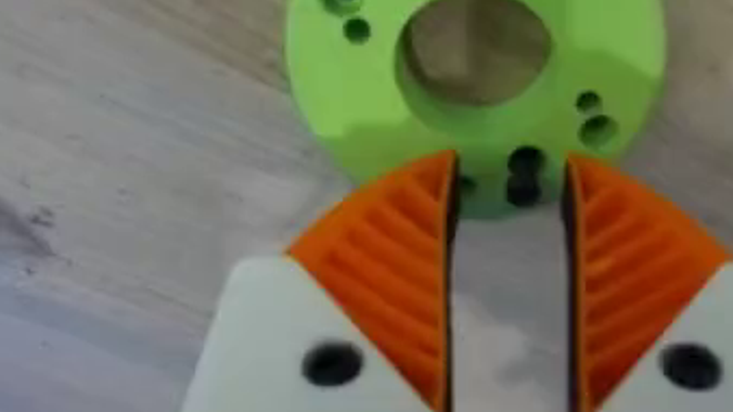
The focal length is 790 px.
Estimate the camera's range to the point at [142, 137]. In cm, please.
About 23.7cm.
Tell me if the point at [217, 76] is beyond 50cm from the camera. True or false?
False.
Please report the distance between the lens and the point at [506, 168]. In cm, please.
About 20.7cm.
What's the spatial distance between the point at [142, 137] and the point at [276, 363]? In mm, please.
About 128mm.
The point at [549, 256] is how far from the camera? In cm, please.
About 23.8cm.
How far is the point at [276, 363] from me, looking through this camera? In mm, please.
About 126mm.
